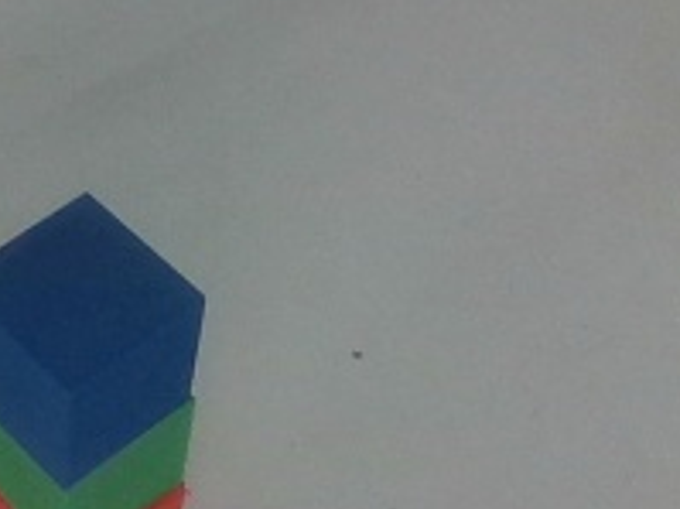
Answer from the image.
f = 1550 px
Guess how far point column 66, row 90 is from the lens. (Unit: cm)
68.3 cm
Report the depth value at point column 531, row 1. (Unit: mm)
753 mm
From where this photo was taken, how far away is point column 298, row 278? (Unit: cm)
62.9 cm
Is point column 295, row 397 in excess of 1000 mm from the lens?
nope
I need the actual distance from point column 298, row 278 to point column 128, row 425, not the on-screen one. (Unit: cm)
20.4 cm
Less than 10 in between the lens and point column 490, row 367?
nope
